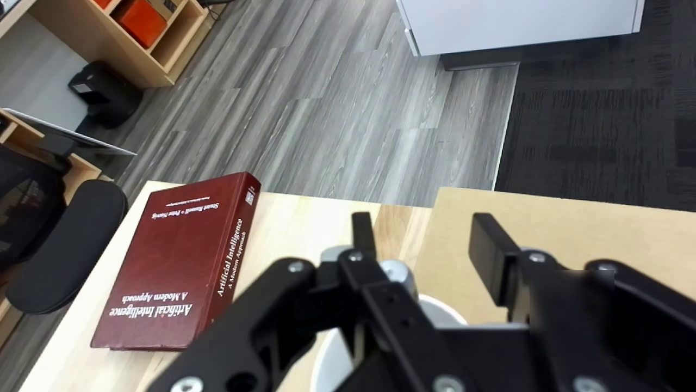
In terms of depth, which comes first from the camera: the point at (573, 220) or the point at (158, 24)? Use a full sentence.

Out of the point at (573, 220) and the point at (158, 24), closest to the camera is the point at (573, 220).

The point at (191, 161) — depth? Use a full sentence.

The point at (191, 161) has a depth from the camera of 7.6 ft.

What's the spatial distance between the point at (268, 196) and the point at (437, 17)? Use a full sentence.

The direct distance between the point at (268, 196) and the point at (437, 17) works out to 4.5 ft.

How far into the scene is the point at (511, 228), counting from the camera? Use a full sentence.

The camera is separated from the point at (511, 228) by 1.1 ft.

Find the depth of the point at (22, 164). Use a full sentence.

In this image, the depth of the point at (22, 164) is roughly 5.1 ft.

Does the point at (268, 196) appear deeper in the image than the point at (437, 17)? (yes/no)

No

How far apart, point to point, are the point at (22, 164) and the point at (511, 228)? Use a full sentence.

Taking depth into account, the point at (22, 164) and the point at (511, 228) are 6.2 ft apart.

